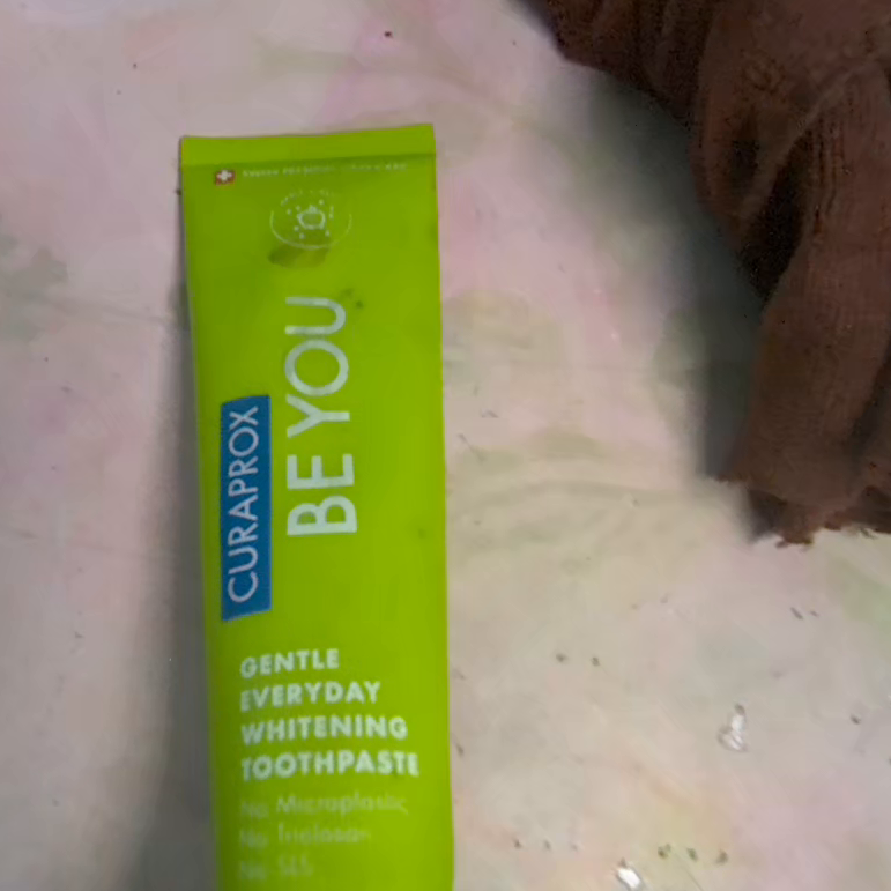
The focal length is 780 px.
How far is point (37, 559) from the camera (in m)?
0.12
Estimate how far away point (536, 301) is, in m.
0.14
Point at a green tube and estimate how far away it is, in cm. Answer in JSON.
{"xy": [311, 214], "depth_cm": 12.4}
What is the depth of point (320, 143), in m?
0.13
